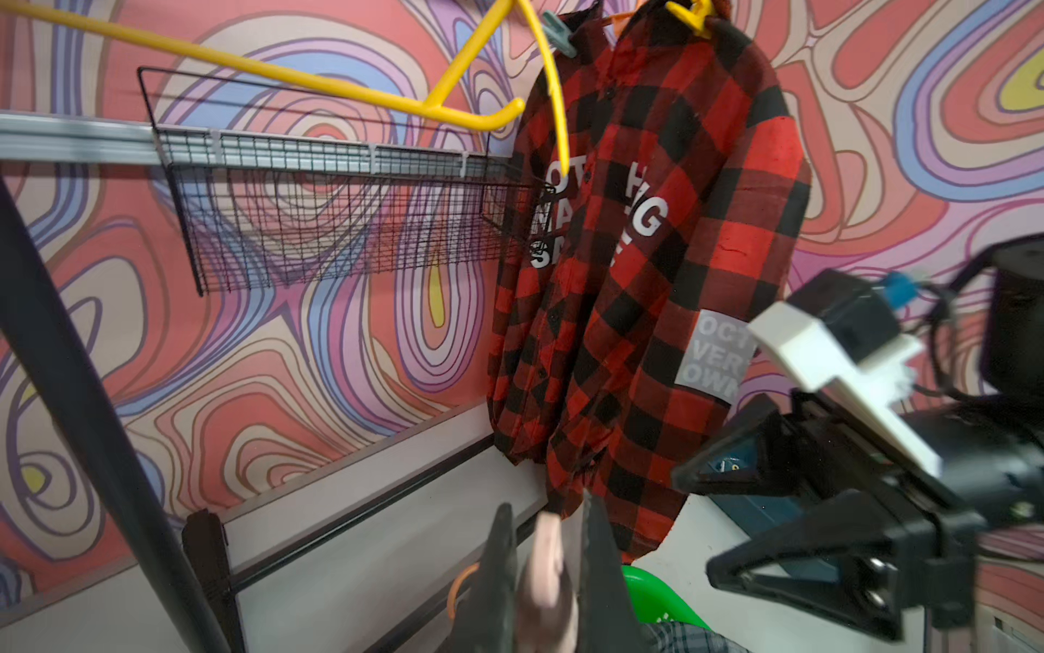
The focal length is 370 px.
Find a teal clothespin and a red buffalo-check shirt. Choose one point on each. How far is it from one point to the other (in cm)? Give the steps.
Teal clothespin: at (556, 32), depth ≈ 45.4 cm
Red buffalo-check shirt: at (683, 189), depth ≈ 35.0 cm
Gap across the image ≈ 24.5 cm
Depth gap = 45.4 - 35.0 = 10.4 cm
Distance = sqrt(gap across the image^2 + depth gap^2) = sqrt(24.5^2 + 10.4^2) = 26.6 cm
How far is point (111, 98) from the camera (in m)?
0.322
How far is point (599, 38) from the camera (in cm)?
40.7
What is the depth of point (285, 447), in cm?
56.1
